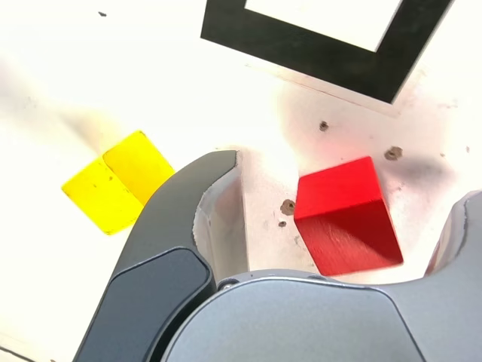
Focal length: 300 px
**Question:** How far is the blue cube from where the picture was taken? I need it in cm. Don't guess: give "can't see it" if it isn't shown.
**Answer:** can't see it

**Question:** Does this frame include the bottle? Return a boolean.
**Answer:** false

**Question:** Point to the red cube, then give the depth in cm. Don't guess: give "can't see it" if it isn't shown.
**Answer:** 347,217, 12.8 cm

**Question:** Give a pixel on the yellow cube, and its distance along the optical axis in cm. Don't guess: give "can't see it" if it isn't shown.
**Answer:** 120,181, 15.0 cm

